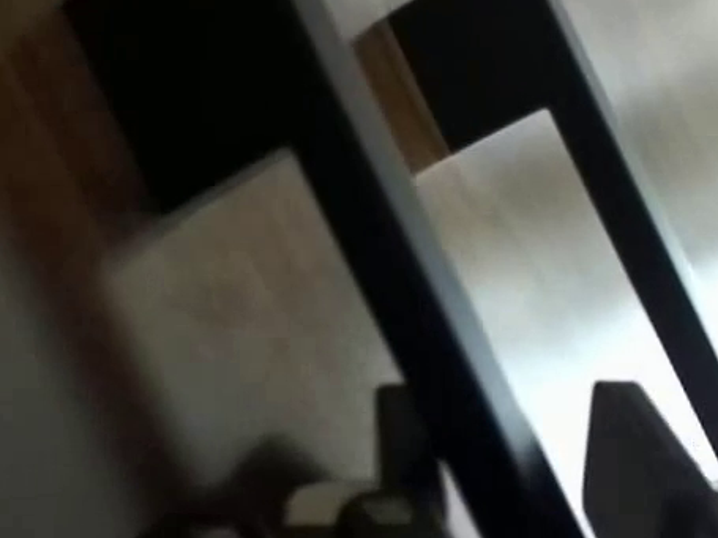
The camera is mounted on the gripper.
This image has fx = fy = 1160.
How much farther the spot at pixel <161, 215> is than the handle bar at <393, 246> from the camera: 23 millimetres.
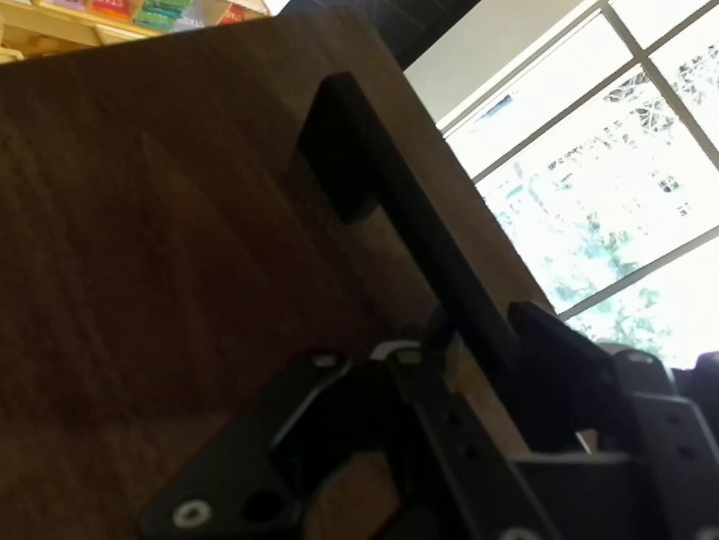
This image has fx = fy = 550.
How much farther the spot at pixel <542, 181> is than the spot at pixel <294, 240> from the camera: 2797 millimetres.
